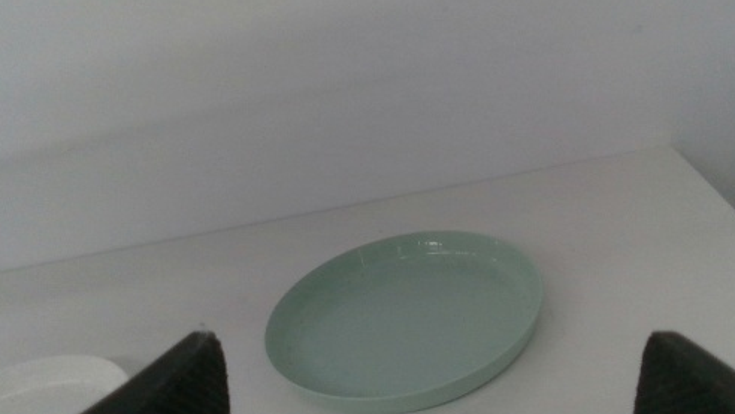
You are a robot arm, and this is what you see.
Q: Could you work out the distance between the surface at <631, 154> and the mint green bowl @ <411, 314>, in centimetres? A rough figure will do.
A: 30 cm.
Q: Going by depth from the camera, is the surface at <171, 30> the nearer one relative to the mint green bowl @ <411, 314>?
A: No.
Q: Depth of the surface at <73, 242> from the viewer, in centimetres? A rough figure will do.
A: 68 cm.
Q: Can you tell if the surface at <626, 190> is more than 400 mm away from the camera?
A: Yes.
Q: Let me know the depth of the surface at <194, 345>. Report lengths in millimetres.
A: 109 mm.
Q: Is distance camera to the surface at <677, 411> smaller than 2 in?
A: No.
